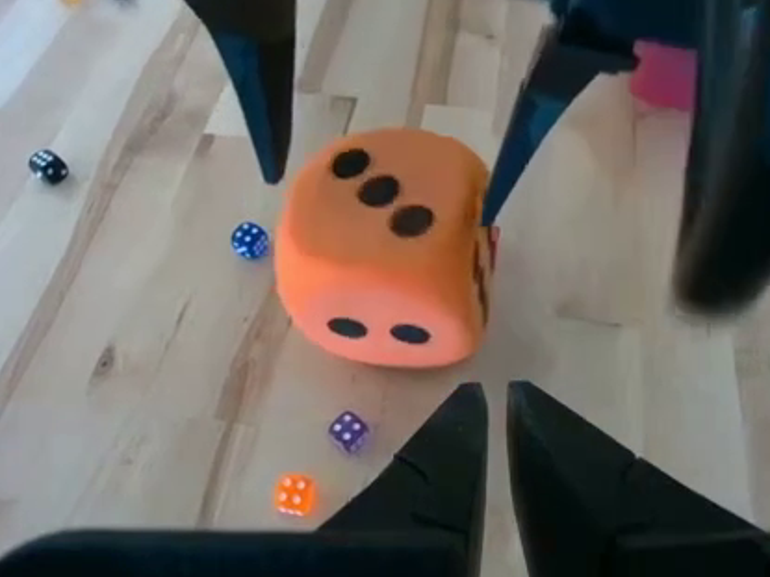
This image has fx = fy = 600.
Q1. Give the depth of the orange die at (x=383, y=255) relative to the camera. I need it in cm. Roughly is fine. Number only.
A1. 22

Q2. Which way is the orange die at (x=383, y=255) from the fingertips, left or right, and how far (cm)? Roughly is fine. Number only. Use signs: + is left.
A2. 3

